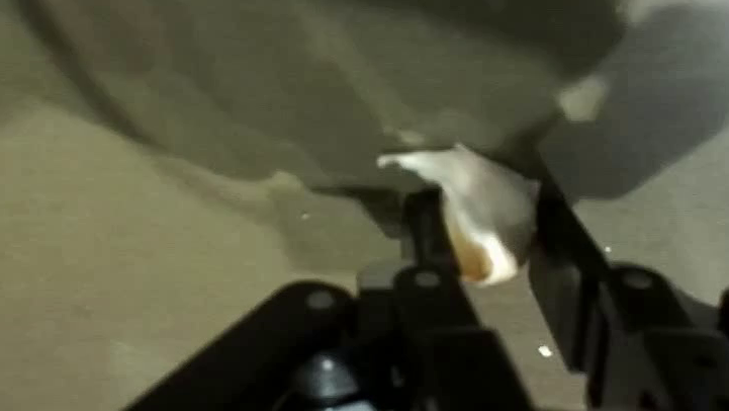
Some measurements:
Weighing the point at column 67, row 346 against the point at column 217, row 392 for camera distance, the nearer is the point at column 217, row 392.
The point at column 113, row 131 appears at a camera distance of 153 millimetres.
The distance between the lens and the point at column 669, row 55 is 131 millimetres.
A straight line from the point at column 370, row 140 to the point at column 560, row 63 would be 40 millimetres long.
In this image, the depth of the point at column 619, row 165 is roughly 152 millimetres.
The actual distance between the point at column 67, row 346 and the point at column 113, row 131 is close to 98 millimetres.
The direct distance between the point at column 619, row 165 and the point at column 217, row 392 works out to 95 millimetres.
